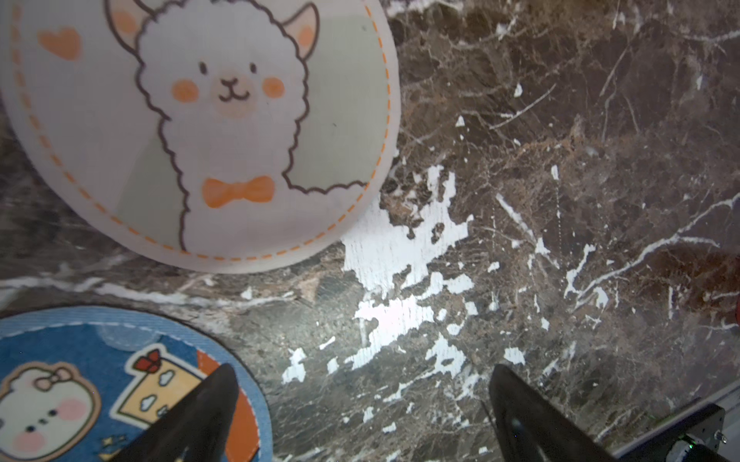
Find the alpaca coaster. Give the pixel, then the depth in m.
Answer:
[224, 119], 0.131 m

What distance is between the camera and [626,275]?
25.2cm

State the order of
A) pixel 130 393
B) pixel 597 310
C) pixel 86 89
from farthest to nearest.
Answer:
pixel 597 310, pixel 130 393, pixel 86 89

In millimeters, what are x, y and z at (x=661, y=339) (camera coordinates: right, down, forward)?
(331, 114, 288)

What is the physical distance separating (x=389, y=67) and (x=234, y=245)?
0.130m

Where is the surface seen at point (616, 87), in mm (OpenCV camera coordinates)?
(205, -109, 211)

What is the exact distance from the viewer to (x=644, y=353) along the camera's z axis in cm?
28.1

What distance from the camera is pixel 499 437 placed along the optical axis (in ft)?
0.294

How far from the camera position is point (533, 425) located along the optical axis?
7.1cm

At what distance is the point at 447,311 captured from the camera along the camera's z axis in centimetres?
19.2

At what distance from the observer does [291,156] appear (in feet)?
0.470

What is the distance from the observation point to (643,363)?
284 mm

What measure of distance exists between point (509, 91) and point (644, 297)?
25.7cm

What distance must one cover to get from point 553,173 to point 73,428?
1.092 ft

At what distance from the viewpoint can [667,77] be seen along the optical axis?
8.97 inches

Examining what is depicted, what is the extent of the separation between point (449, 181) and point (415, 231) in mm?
40

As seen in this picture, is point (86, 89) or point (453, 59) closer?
point (86, 89)

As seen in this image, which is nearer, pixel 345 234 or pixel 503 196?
pixel 345 234
